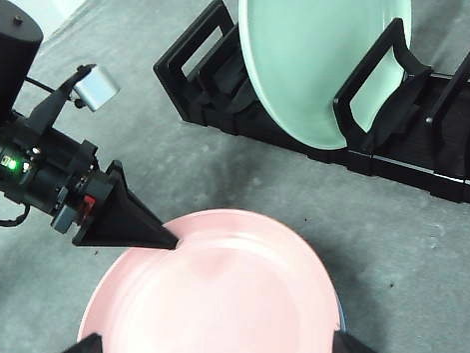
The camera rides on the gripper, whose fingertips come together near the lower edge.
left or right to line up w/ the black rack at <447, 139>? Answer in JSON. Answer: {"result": "right"}
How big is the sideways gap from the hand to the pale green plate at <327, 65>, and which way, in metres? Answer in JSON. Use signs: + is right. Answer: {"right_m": 0.098}
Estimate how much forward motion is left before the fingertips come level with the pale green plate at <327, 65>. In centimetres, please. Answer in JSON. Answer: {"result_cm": 32.1}
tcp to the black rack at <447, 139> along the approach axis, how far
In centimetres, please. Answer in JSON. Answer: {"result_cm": 26.1}
